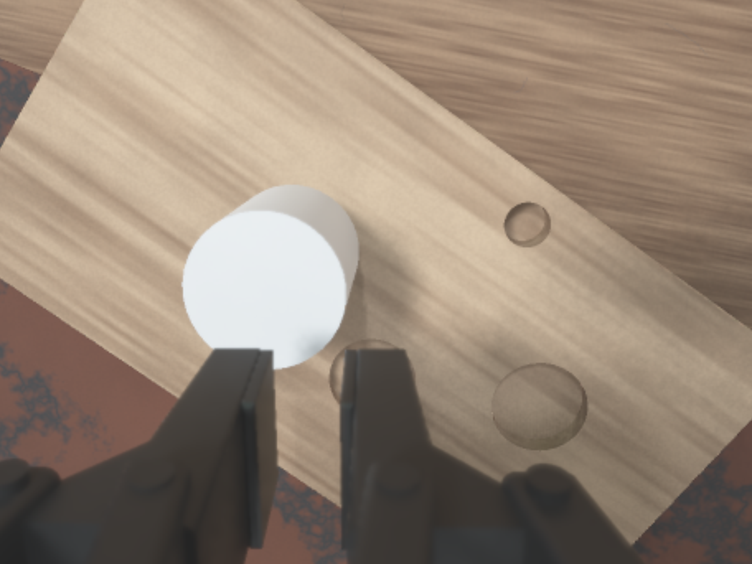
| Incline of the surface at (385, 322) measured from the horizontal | 0° |
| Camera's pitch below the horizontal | 73° |
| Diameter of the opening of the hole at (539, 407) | 1 inch |
